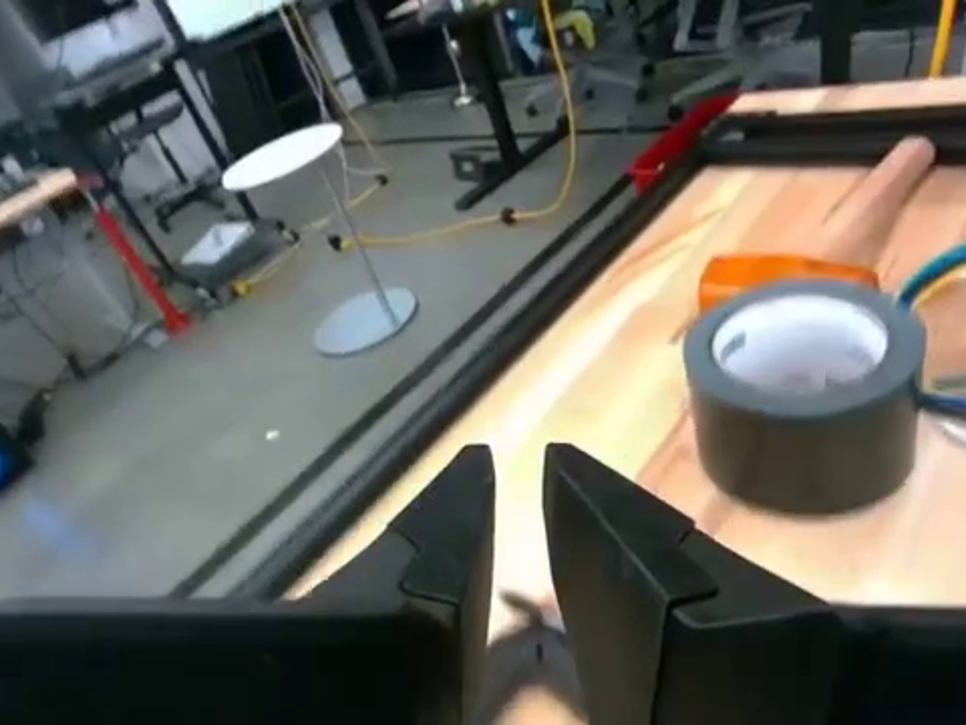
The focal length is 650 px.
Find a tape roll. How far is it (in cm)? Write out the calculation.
Pixel: (806, 351)
Edge pixels: (805, 282), (805, 512)
Size in the image = 512 - 282 = 230 px
Real size ≈ 12.2 cm
Distance from the camera = focal length × real size / size in the image = 650 × 12.2 / 230 = 34.5 cm
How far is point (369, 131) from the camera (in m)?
4.660
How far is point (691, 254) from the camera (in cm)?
55.0
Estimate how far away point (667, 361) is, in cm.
45.4
